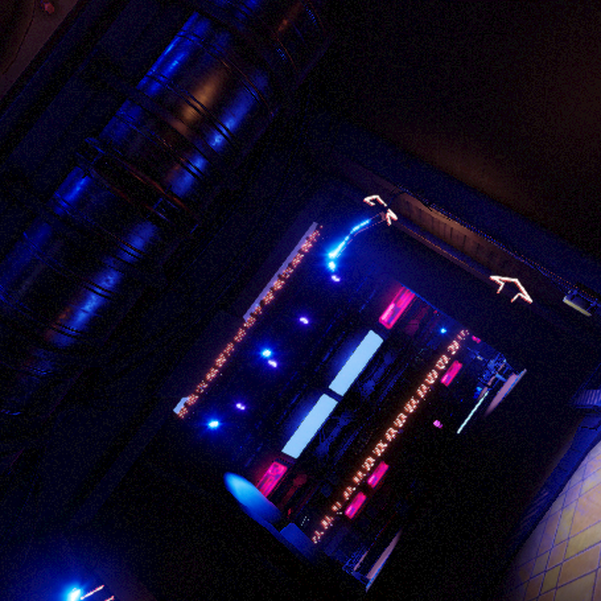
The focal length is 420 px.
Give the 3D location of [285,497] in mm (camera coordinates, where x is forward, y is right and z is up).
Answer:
(27408, -828, -12953)

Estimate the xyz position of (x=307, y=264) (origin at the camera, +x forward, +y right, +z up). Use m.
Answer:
(45.62, 0.96, 3.74)

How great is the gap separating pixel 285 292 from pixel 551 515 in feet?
129

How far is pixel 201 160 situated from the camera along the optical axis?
6.29 m

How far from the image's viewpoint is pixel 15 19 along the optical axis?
16.0 feet

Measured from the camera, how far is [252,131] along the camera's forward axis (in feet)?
21.9

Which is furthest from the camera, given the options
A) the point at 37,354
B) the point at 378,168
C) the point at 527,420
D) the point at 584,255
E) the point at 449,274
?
the point at 449,274

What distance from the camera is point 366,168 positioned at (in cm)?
939

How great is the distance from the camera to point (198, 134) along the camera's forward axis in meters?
6.15

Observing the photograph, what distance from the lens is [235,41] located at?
6039 millimetres

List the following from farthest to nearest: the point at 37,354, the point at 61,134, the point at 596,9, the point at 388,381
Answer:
the point at 388,381 → the point at 61,134 → the point at 37,354 → the point at 596,9

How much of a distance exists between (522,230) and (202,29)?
254 inches

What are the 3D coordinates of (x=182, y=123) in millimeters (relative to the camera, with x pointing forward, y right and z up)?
(5810, -1489, 2293)

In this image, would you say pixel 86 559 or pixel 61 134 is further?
pixel 86 559

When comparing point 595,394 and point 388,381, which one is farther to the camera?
point 388,381

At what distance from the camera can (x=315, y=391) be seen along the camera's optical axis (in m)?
26.6

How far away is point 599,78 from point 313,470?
85.5ft

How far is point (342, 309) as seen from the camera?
27.5m

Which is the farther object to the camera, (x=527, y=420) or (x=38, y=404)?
(x=527, y=420)

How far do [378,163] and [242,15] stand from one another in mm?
4227

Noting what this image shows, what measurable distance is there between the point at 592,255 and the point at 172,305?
9390mm

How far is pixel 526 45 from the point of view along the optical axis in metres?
4.91

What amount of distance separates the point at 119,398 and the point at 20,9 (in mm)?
8857
